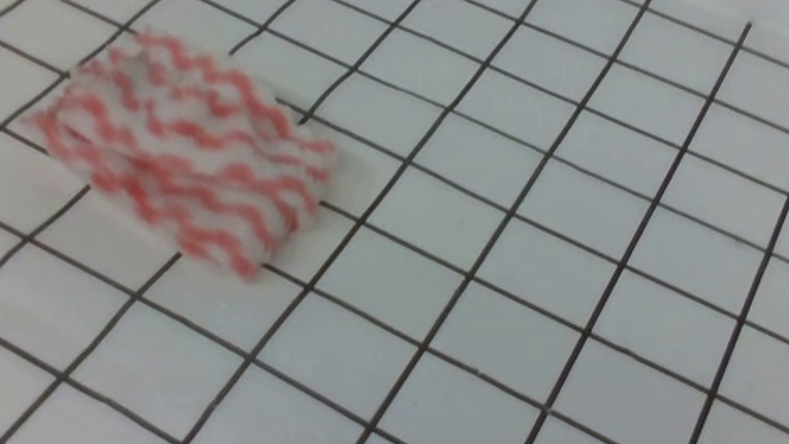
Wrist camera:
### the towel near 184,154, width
about 11.0 centimetres

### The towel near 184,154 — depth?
about 38.3 centimetres

